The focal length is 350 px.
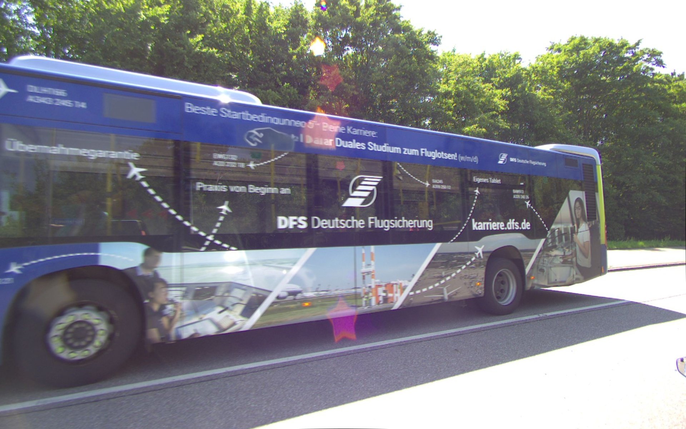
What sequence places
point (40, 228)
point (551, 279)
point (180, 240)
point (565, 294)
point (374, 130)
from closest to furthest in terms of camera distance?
point (40, 228) < point (180, 240) < point (374, 130) < point (551, 279) < point (565, 294)

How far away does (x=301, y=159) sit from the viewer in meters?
6.37

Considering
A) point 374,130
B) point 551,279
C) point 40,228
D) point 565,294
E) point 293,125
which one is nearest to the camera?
point 40,228

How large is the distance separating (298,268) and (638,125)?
39661 mm

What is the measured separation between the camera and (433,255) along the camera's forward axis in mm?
5291

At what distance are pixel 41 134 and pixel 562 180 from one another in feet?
29.9

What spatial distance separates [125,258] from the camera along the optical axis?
3.40m

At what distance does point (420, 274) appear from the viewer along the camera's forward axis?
16.8 feet

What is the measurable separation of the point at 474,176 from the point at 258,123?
595 cm

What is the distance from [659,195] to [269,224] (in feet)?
130

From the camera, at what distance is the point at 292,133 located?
437 cm

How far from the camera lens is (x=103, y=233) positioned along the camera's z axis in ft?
10.9

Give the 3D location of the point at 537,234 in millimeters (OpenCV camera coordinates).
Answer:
(3544, 305, 6489)

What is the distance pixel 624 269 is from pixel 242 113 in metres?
14.0

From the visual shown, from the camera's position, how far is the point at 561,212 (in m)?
7.26

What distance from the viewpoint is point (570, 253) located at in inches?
274

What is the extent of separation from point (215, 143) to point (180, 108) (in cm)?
48

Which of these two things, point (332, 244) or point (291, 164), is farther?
point (291, 164)

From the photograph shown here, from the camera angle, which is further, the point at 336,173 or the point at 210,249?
the point at 336,173

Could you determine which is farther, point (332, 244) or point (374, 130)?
point (374, 130)

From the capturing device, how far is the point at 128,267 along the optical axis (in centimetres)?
340

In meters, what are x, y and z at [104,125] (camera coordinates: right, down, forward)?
(-2.33, -0.85, 3.41)

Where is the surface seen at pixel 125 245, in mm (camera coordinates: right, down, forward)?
(-2135, 261, 3419)
